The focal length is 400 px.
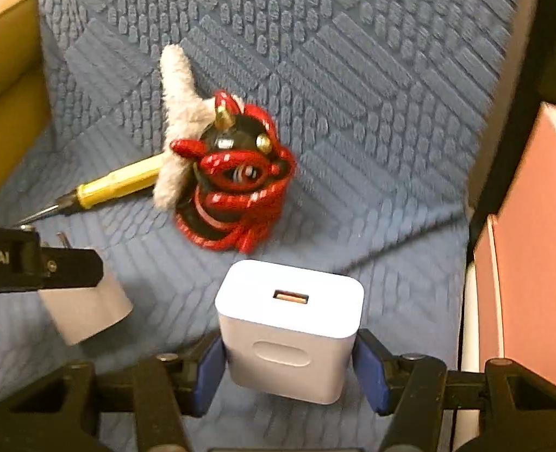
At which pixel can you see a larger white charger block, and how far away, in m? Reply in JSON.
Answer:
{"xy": [289, 336], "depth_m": 0.112}

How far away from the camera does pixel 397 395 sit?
9.0 centimetres

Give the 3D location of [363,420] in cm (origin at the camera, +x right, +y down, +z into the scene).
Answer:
(4.5, 10.2, 18.9)

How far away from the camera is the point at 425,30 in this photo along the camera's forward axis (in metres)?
0.198

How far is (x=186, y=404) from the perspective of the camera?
91 mm

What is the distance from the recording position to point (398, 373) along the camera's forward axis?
0.309ft

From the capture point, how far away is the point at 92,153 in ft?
1.095

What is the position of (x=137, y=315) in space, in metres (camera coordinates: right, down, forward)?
(-0.090, 0.056, 0.241)

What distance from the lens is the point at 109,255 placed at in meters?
0.278

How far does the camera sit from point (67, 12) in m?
0.276

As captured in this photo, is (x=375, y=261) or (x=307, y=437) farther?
(x=375, y=261)

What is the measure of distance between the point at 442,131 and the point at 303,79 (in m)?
0.096

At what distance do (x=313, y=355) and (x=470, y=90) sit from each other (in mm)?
182

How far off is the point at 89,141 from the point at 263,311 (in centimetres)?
29.3

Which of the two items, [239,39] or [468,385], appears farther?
[239,39]

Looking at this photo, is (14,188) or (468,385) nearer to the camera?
(468,385)

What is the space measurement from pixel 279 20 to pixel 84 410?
240 millimetres

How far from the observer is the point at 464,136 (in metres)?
0.226
